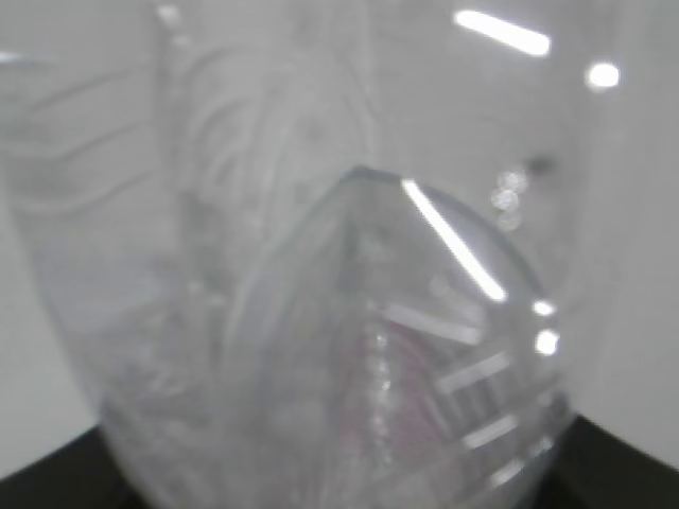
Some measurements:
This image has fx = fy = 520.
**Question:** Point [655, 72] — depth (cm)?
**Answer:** 33.2

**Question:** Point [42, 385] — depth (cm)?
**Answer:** 17.8

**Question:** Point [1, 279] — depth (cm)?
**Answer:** 18.7

